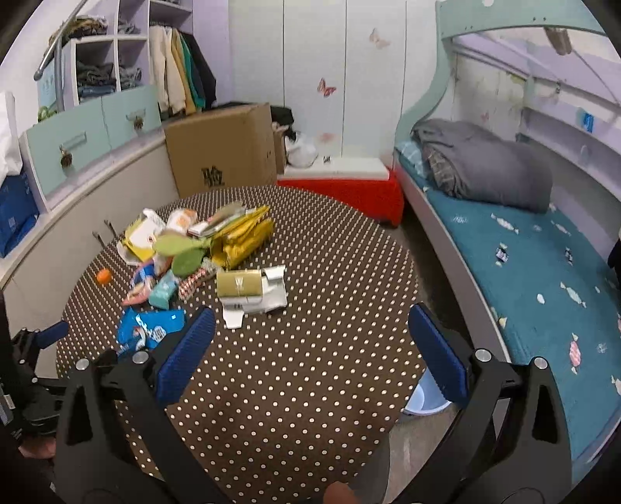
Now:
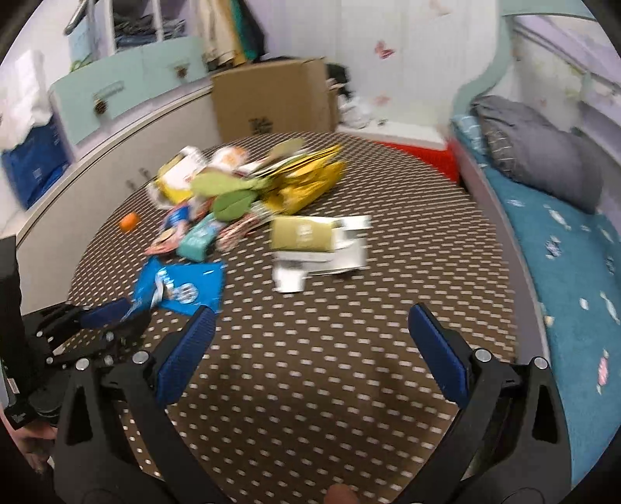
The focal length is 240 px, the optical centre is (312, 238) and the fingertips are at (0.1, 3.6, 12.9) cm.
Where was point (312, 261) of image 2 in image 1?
[247, 304]
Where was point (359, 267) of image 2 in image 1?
[283, 305]
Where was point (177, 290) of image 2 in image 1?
[151, 332]
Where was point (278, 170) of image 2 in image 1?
[220, 232]
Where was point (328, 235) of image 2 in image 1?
[259, 283]
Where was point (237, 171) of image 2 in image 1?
[189, 232]
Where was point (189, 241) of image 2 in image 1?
[156, 293]
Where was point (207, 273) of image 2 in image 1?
[173, 317]
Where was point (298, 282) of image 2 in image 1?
[239, 320]
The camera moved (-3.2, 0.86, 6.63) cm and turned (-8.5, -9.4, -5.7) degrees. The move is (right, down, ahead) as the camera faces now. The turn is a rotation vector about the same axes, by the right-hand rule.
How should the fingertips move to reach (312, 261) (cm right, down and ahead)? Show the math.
In image 1: (247, 304)
Lens distortion: too large to triangulate
Depth by eye ≈ 19.4 cm
Right of the camera = (x - centre x) × depth / focal length = (312 - 312) × 19.4 / 240 = 0.0 cm
Down from the camera = (y - centre y) × depth / focal length = (261 - 238) × 19.4 / 240 = 1.9 cm
Offset = (right, down, depth) - fingertips = (0.0, 1.9, 19.4) - (0.1, 3.6, 12.9) = (-0.1, -1.7, 6.5) cm
Between the fingers? no
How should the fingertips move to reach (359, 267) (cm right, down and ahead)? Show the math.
In image 1: (283, 305)
Lens distortion: small
Without the rotation = (283, 305) rotated by (8.5, 9.4, 5.7) degrees = (318, 266)
Disparity in x = 318 - 359 = -41 px
Pixels from centre = 318 - 312 = 6 px
Depth = (focal length × move right - pixels from centre × move ahead) / disparity = (240 × (-3.2) - 6 × 6.63) / (-41) = (-768 - 39.78) / (-41) = -807.78 / (-41) = 19.7 cm
Right of the camera = (x - centre x) × depth / focal length = (359 - 312) × 19.7 / 240 = 3.9 cm
Down from the camera = (y - centre y) × depth / focal length = (267 - 238) × 19.7 / 240 = 2.4 cm
Offset = (right, down, depth) - fingertips = (3.9, 2.4, 19.7) - (0.1, 3.6, 12.9) = (3.8, -1.2, 6.8) cm
Between the fingers? no
